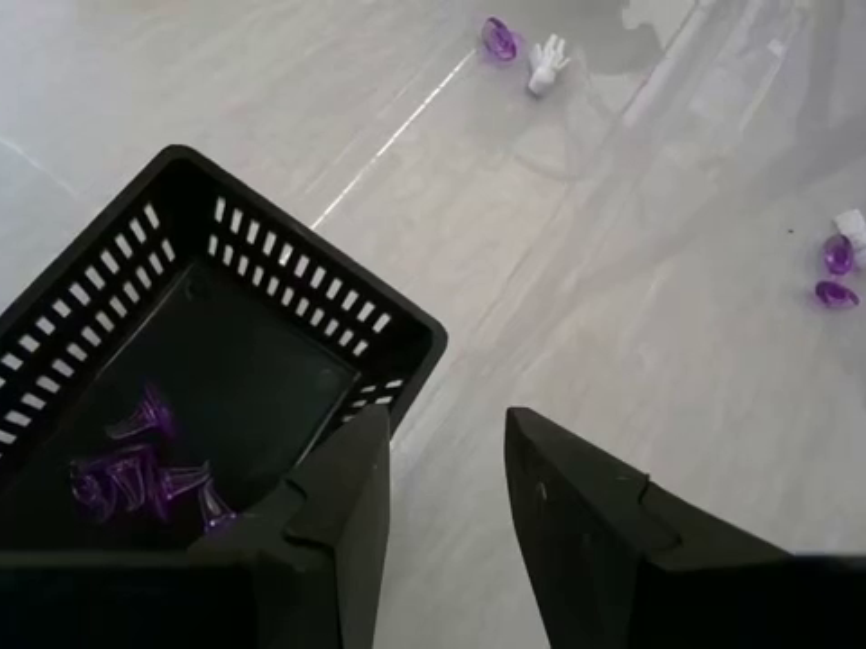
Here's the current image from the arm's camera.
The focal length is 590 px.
Estimate the distance from the fingertips to the black basket @ <266, 235>.
(A) 11.9 centimeters
(B) 22.0 centimeters

A

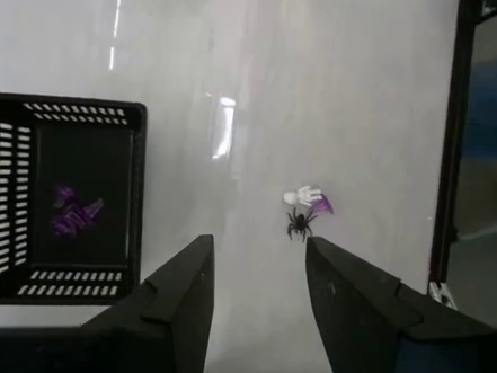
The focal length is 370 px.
Estimate the distance from the fingertips to the black tray @ <68, 212>.
(A) 8.6 centimeters
(B) 14.8 centimeters
(C) 25.7 centimeters
(D) 44.6 centimeters

C

